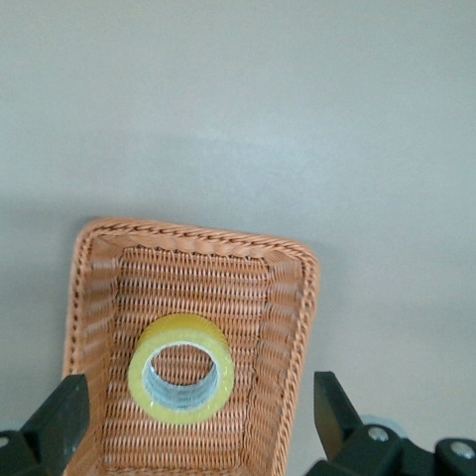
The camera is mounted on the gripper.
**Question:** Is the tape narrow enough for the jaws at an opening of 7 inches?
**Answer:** yep

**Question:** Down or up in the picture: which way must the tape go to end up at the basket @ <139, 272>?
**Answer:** up

